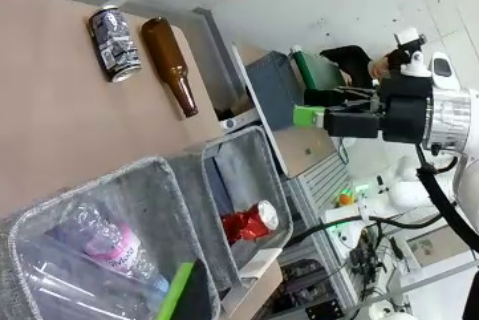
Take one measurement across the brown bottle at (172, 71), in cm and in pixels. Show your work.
Physical span: about 19.4 cm
Edge pixels: (151, 20), (192, 116)
Span in pixels = sqrt((192 - 151)^2 + (116 - 20)^2) = 104 px
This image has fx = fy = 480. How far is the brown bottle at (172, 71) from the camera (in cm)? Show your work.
Depth = focal length * physical span / span in pixels = 480 * 19.4 / 104 = 89.5 cm
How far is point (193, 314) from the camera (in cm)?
12.5
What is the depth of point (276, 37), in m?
2.921
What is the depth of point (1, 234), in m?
0.320
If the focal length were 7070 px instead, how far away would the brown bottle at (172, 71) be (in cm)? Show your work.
Depth = focal length * physical span / span in pixels = 7070 * 19.4 / 104 = 1318.8 cm
